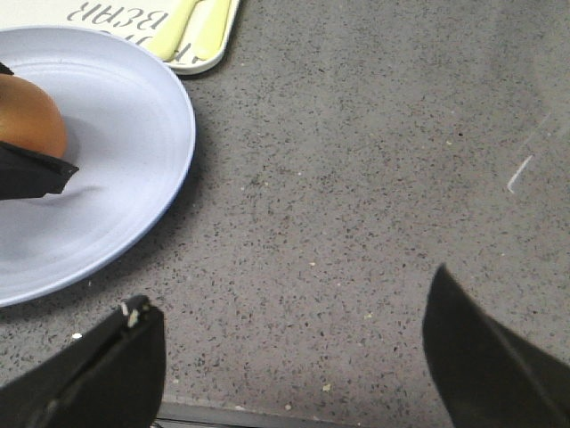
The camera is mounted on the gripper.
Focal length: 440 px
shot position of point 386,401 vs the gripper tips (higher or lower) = Lower.
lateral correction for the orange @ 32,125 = Left: 6 inches.
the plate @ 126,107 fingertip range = 11 inches.
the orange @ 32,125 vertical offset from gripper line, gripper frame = Up: 1 inch.
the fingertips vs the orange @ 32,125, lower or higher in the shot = Lower.
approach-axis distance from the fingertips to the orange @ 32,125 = 6 inches.
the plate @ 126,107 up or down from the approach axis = It's up in the gripper's frame.
